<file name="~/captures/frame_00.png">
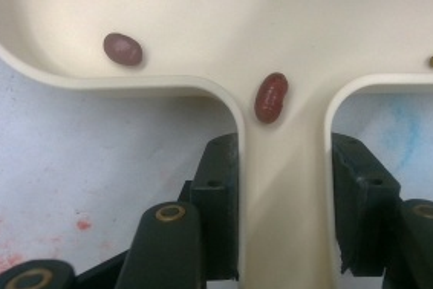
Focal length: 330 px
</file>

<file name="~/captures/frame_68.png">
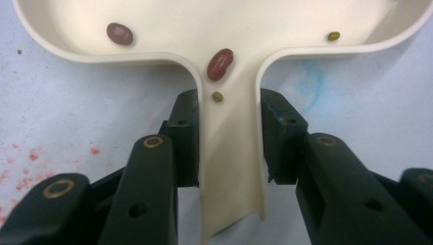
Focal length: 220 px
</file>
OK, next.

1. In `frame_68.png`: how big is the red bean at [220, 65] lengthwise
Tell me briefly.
1.6 cm or so.
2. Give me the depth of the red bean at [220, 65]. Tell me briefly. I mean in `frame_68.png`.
9.6 cm or so.
